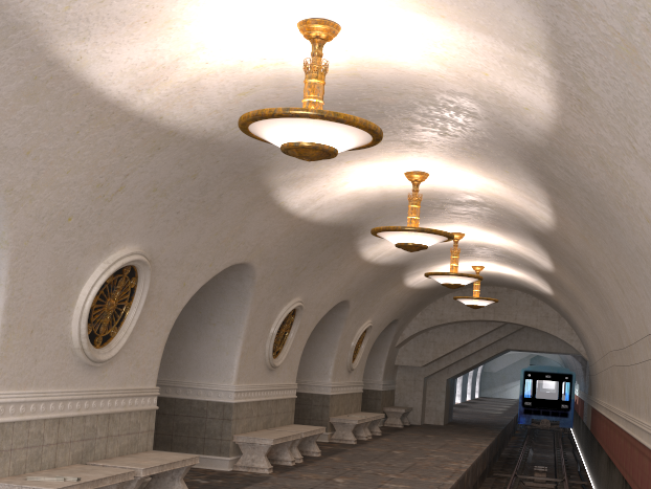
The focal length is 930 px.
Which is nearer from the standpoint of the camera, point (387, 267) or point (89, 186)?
point (89, 186)

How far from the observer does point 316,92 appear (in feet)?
21.3

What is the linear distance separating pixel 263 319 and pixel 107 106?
7.21 metres

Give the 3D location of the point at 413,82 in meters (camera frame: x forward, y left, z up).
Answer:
(7.59, -0.72, 1.31)

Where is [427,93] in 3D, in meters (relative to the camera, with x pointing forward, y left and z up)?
(7.82, -0.85, 1.25)

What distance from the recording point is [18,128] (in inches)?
259

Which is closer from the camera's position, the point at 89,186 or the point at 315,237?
the point at 89,186

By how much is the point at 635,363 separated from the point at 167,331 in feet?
18.9

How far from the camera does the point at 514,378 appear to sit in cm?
6144

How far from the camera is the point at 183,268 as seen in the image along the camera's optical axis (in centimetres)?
1046

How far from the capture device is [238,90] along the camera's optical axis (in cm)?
775

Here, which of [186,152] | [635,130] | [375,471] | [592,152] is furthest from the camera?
[375,471]

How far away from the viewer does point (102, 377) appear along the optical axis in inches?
371

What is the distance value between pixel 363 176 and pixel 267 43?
176 inches

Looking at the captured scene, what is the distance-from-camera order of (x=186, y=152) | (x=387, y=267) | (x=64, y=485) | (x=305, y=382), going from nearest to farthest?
(x=64, y=485) → (x=186, y=152) → (x=387, y=267) → (x=305, y=382)

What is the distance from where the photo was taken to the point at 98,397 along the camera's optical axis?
9.34m

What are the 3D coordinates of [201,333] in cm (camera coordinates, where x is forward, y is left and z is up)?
(1349, 180, -129)

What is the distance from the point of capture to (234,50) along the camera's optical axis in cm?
698

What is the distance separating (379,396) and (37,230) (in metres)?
18.2

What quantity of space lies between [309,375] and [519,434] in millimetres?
24739

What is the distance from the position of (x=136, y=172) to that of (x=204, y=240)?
2.33 metres

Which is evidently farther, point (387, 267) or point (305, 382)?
point (305, 382)

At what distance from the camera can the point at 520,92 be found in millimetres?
6604
